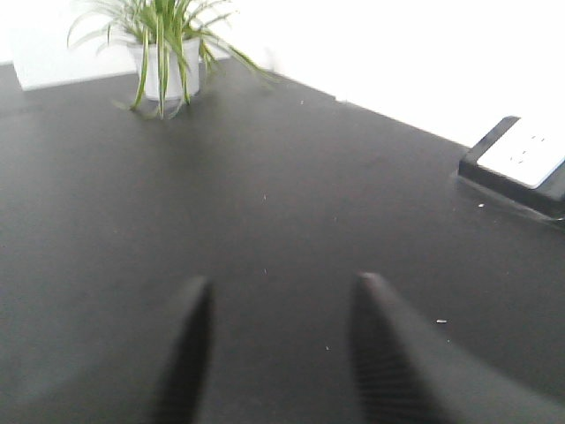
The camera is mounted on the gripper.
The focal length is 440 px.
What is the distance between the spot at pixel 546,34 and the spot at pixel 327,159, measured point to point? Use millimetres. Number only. 332
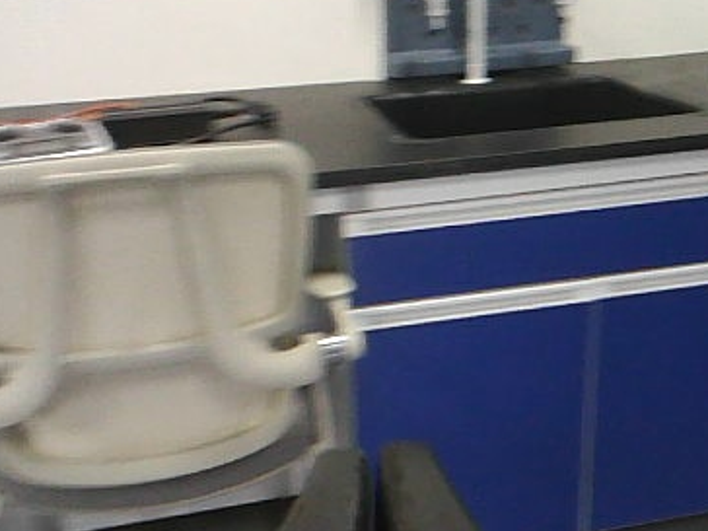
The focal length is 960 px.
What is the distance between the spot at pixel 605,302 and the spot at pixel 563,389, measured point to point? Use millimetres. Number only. 162
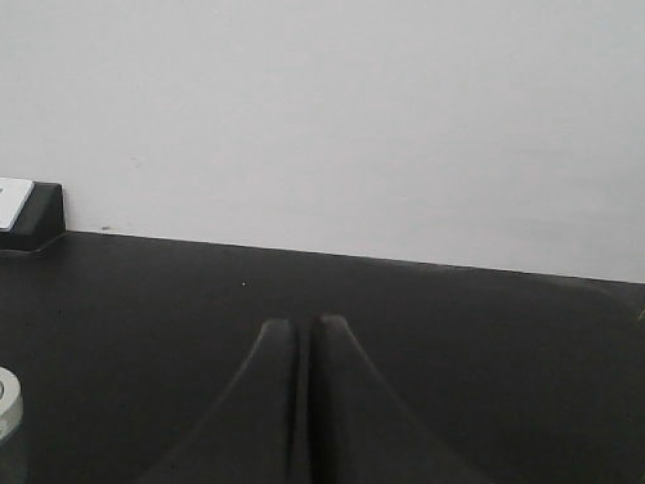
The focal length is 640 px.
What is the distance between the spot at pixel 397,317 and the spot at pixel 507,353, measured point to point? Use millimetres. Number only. 121
